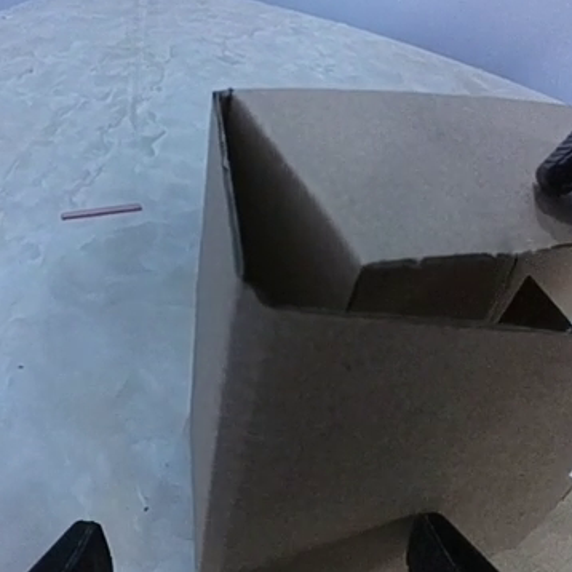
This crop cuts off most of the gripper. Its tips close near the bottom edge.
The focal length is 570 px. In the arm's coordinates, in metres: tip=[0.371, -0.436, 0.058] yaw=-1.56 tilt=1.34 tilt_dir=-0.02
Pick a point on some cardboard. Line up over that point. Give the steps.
Cardboard: pixel (397, 369)
Going straight down, the gripper lands at: (257, 545)
Gap right in the image ≈ 0.012 m
Gap up in the image ≈ 0.004 m
Image right, in the arm's axes = (cos(yaw), sin(yaw)) = (cos(-1.56), sin(-1.56)) = (0.011, -1.000)
Image up, in the arm's axes = (-sin(yaw), cos(yaw)) = (1.000, 0.011)
Move = gap right · image right + gap up · image up = 0.012 · (0.011, -1.000) + 0.004 · (1.000, 0.011) = (0.004, -0.012) m
New position = tip + move = (0.371, -0.436) + (0.004, -0.012) = (0.375, -0.448) m
Distance to move = √(0.004² + (-0.012)²) = 0.013 m
Lined up already (within 0.02 m)? 0.013 < 0.02, so yes
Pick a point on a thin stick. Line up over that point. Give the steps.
Thin stick: pixel (123, 208)
Going straight down, the gripper lands at: (257, 545)
Gap right in the image ≈ -0.051 m
Gap up in the image ≈ 0.164 m
Image right, in the arm's axes = (cos(yaw), sin(yaw)) = (cos(-1.56), sin(-1.56)) = (0.011, -1.000)
Image up, in the arm's axes = (-sin(yaw), cos(yaw)) = (1.000, 0.011)
Move = gap right · image right + gap up · image up = -0.051 · (0.011, -1.000) + 0.164 · (1.000, 0.011) = (0.163, 0.053) m
New position = tip + move = (0.371, -0.436) + (0.163, 0.053) = (0.534, -0.383) m
Distance to move = √(0.163² + 0.053²) = 0.171 m
Lined up already (within 0.02 m)? 0.171 ≥ 0.02, so no
